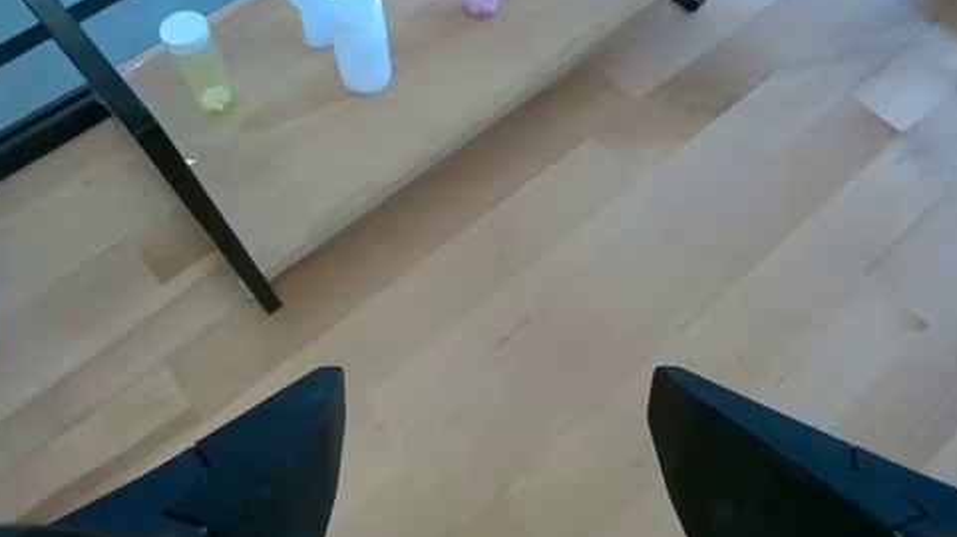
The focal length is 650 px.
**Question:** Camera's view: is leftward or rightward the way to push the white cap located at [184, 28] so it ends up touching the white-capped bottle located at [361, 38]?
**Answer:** rightward

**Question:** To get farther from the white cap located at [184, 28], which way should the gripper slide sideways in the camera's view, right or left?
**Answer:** right

